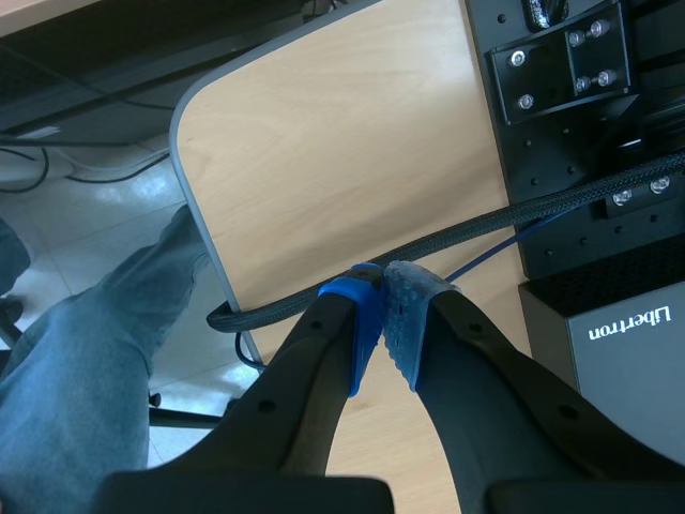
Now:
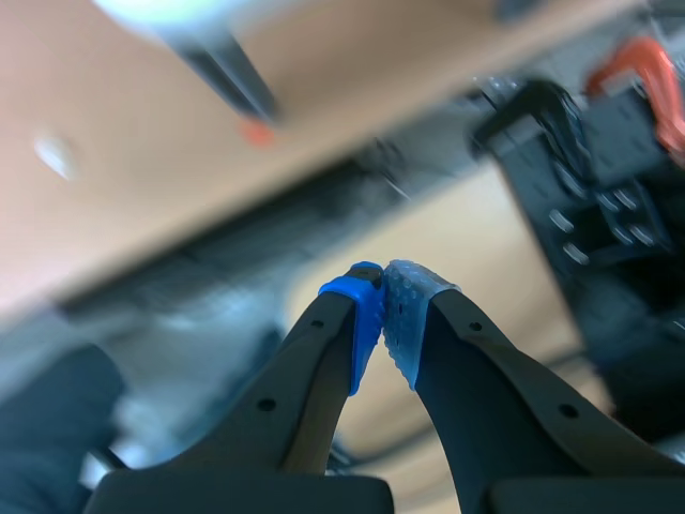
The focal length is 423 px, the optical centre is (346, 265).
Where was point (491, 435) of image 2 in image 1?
on the gripper
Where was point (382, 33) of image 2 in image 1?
out of view
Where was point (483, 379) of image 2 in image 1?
on the gripper
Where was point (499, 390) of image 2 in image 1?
on the gripper
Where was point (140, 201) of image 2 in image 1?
out of view
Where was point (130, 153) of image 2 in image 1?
out of view
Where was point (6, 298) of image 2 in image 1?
out of view
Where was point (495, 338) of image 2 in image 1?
on the gripper
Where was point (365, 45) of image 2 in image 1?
out of view
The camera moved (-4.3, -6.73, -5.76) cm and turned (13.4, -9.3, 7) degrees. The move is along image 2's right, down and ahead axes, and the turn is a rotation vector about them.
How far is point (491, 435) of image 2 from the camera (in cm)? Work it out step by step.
In image 1: it moves with the camera, so can't triangulate
Estimated depth ≈ 7.8 cm
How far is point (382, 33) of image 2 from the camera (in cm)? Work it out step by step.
In image 1: out of view, so can't triangulate
Estimated depth ≈ 35.1 cm
